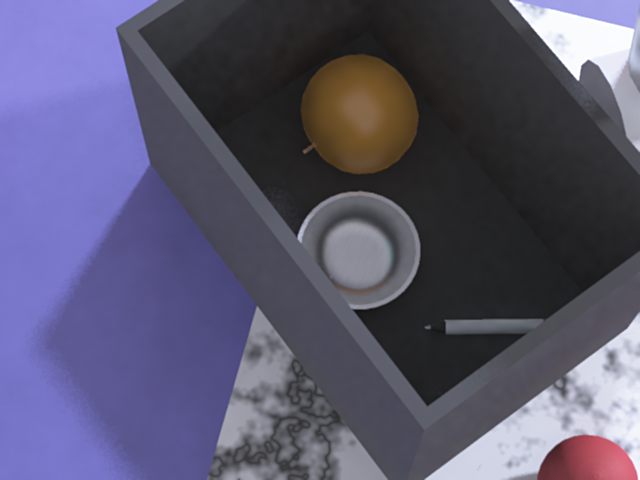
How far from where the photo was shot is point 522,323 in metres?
1.091

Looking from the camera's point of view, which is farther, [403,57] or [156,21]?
[403,57]

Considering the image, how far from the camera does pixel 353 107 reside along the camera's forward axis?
1.064 metres

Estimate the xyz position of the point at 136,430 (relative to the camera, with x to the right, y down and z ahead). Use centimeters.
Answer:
(-12.6, 13.1, 107.7)

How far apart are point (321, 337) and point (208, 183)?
0.119m

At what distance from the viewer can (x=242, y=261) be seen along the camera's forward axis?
1.045 meters

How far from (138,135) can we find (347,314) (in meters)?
0.330

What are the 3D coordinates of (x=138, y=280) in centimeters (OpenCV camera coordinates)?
(-12.8, 2.9, 111.2)

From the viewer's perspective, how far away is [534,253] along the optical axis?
3.667 ft

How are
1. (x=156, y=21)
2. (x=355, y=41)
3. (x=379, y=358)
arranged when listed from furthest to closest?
(x=355, y=41)
(x=156, y=21)
(x=379, y=358)

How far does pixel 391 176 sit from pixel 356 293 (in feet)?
0.308

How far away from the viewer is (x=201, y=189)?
1014mm

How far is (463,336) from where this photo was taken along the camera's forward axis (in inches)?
43.21

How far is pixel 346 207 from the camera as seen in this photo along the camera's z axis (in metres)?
1.113

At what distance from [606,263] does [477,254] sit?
11.2 cm

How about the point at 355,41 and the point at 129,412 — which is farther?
the point at 355,41

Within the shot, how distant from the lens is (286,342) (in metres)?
1.090
